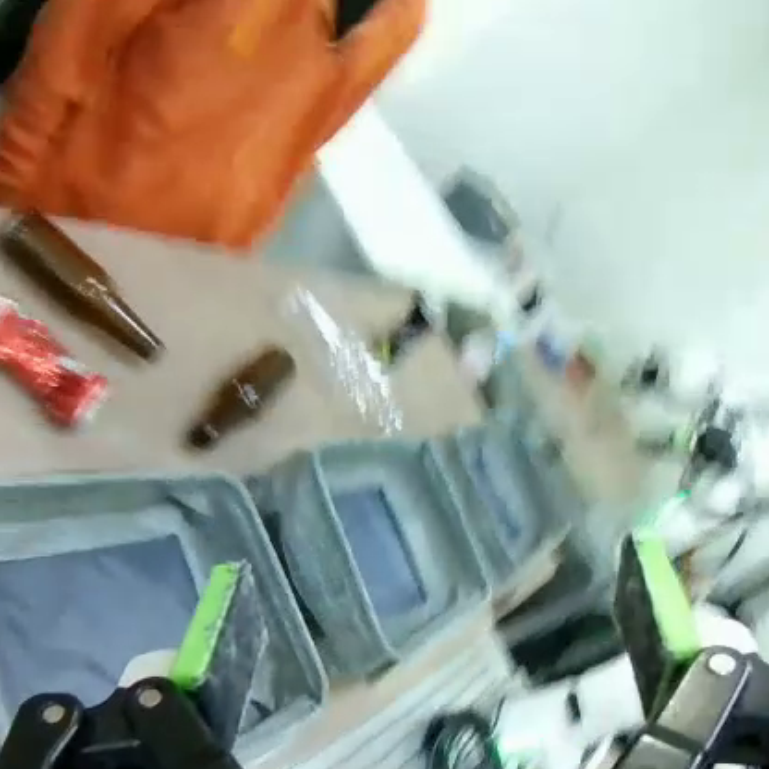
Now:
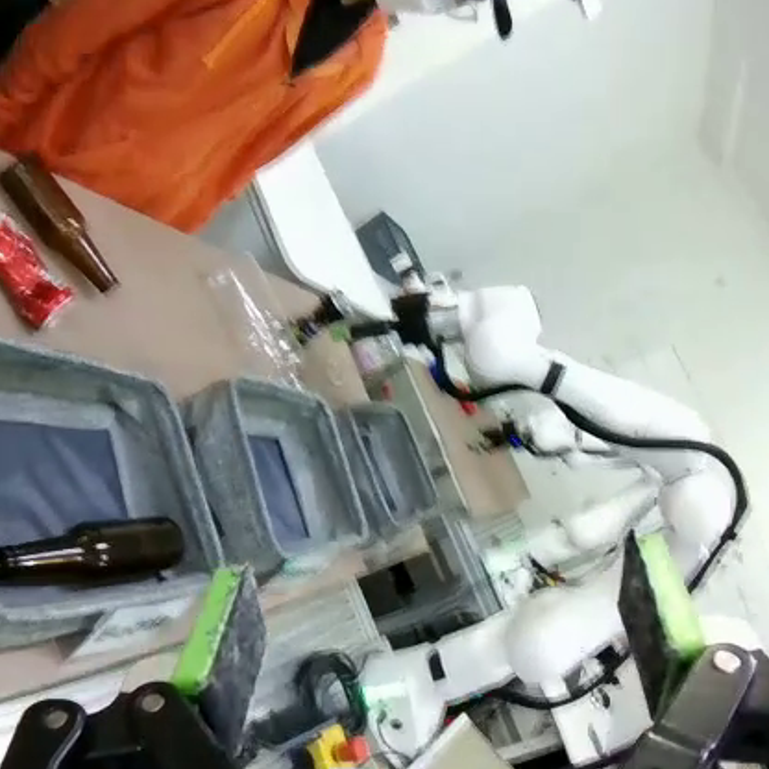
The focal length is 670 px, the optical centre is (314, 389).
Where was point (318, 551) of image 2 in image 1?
[437, 621]
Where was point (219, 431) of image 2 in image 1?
[306, 519]
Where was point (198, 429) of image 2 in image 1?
[282, 516]
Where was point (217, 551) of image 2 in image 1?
[315, 663]
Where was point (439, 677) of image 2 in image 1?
[576, 718]
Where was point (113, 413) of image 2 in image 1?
[178, 511]
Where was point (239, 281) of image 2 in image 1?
[315, 302]
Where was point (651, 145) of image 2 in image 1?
[727, 71]
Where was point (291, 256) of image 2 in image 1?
[367, 252]
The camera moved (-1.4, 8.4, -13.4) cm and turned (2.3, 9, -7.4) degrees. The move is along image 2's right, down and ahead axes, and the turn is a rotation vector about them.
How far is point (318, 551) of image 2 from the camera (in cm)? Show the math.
In image 1: (437, 621)
Lens distortion: too large to triangulate
Estimated depth ~ 78.6 cm
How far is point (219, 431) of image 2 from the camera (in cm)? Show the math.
In image 1: (306, 519)
Lens distortion: small
With the camera's turn undone = (306, 519) rotated by (-2.3, -9, 7.4) degrees = (180, 540)
Disparity in y = 540 - 431 = 109 px
Pixels from centre = 540 - 389 = 151 px
Depth = (focal length * move down - pixels from centre * move ahead) / disparity = (670 * 8.4 - 151 * (-13.4)) / 109 = (5628 - (-2023.4)) / 109 = 7651.4 / 109 = 70.2 cm
